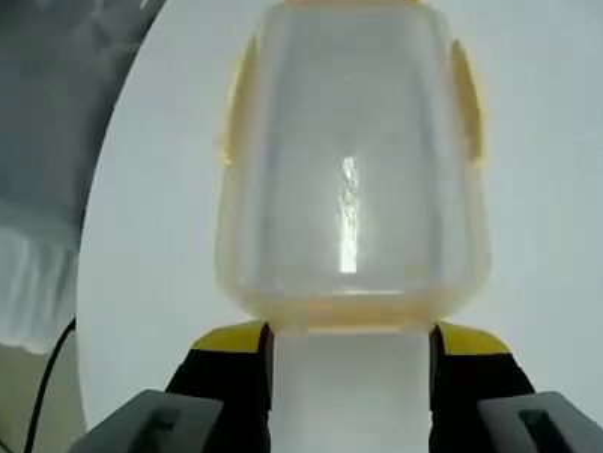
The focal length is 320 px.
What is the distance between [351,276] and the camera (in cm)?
17.4

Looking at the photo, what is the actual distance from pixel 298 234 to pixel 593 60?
1.160 feet

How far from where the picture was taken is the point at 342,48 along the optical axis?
21.0 centimetres

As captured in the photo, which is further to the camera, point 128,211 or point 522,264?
point 128,211

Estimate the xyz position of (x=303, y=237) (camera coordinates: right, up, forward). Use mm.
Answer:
(1, -6, 183)

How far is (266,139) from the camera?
0.200 m

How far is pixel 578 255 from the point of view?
0.541 ft

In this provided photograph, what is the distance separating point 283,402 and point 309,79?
0.214 metres

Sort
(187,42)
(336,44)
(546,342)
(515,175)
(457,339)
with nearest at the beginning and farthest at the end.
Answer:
1. (457,339)
2. (546,342)
3. (515,175)
4. (336,44)
5. (187,42)

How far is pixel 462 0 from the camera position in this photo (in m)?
0.227

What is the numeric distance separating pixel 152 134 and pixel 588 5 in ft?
1.804

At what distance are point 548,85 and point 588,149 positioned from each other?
0.069m

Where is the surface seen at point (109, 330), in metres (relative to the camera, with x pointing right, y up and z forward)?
(-0.144, -0.080, 0.197)

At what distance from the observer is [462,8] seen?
0.225 m

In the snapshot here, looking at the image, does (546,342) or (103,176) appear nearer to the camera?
(546,342)

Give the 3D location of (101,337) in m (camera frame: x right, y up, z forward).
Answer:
(-0.152, -0.088, 0.196)

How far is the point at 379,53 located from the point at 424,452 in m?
0.280

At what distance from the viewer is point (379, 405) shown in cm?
16.7

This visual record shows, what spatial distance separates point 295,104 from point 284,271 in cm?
11.0

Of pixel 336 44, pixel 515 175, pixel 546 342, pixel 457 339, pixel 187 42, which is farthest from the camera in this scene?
pixel 187 42

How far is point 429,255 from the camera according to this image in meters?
0.172

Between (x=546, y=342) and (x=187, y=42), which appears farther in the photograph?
(x=187, y=42)

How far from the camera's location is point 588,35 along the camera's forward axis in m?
0.203
